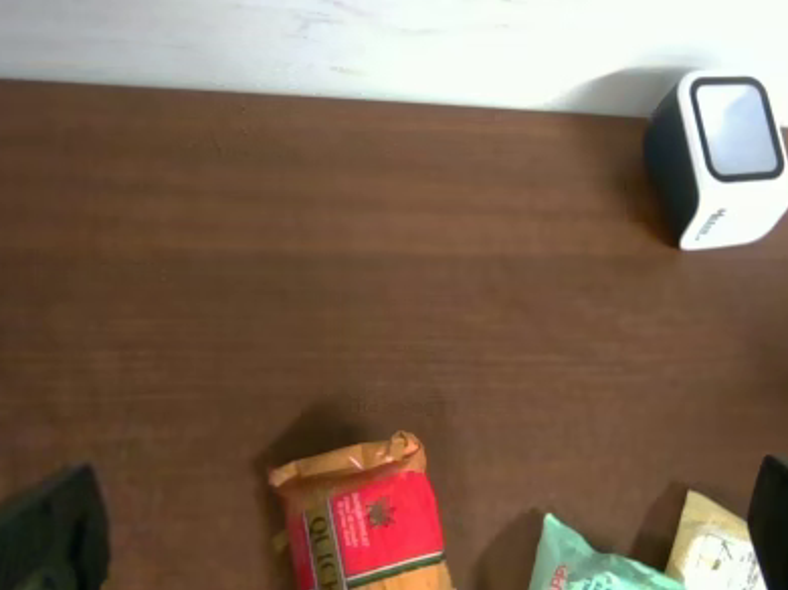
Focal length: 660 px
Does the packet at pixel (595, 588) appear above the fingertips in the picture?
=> No.
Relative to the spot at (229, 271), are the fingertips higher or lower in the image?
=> Lower.
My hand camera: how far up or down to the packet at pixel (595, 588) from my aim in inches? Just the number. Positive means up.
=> -9.6
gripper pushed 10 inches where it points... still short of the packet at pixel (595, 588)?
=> No.
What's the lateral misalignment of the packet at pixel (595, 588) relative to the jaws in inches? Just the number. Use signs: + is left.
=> -3.5
